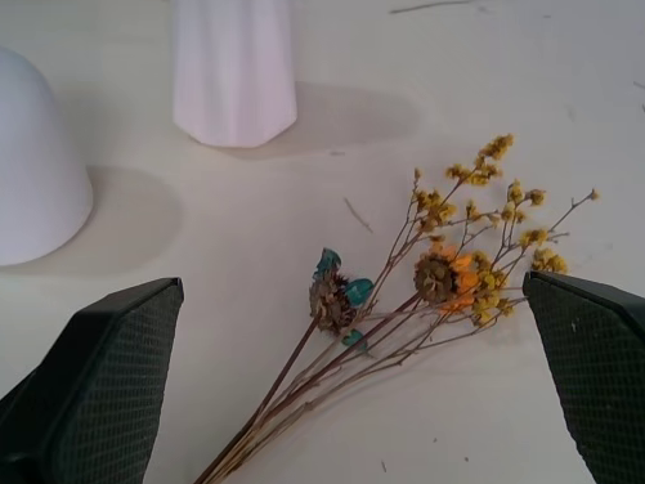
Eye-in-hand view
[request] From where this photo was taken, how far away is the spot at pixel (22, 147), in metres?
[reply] 0.201 metres.
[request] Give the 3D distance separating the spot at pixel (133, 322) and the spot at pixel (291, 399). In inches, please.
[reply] 5.8 inches.
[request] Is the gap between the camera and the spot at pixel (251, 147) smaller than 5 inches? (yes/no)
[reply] No.
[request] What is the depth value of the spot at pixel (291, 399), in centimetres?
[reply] 21.3 centimetres.
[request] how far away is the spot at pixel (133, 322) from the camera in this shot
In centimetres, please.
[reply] 7.7 centimetres.
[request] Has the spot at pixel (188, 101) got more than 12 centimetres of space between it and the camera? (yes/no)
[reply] Yes.
